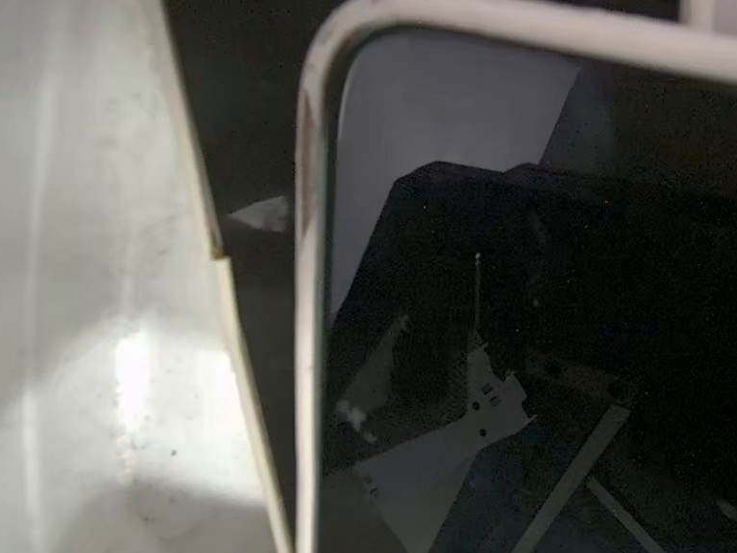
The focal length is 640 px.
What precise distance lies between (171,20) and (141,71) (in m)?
0.01

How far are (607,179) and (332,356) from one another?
0.05 m

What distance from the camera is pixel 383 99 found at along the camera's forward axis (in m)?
0.08

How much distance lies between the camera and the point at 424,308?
0.09m

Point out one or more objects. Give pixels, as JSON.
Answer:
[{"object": "cream-cased phone", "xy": [583, 390]}]

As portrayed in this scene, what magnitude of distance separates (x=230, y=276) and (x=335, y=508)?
0.130 feet

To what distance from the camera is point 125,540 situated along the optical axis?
0.470 feet

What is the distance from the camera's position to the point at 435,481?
10.1 centimetres

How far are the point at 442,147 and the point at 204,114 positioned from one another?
0.126 ft

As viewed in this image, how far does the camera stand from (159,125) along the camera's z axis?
11.1cm

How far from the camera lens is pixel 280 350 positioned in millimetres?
111

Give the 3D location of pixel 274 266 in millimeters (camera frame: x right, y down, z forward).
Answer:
(-14, -2, 105)

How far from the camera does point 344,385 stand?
0.329 ft

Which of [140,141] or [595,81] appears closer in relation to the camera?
[595,81]

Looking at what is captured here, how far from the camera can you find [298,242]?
93 mm

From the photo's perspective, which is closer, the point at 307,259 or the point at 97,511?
the point at 307,259

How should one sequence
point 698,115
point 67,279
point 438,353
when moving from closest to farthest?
point 698,115 → point 438,353 → point 67,279

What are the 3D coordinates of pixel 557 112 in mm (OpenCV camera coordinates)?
(22, -18, 71)
